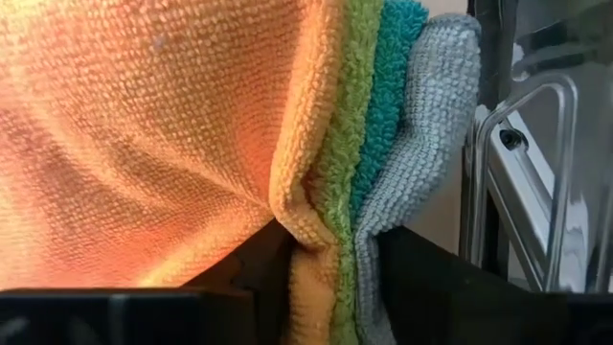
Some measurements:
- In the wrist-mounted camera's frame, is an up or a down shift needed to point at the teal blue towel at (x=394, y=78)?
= up
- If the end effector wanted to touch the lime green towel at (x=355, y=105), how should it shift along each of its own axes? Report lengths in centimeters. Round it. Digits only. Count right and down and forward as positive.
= 0, -4, -2
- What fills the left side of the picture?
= An orange towel
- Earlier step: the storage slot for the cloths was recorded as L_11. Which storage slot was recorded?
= The recorded storage slot was L_11.
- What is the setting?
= It is a close-up indoor view, with a clear object and a metallic-looking frame off to one side.
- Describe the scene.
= Orange, green, teal and grey towels are bunched side by side, with dark gripper fingers at the bottom around them. On the right is a clear object next to a silvery frame.
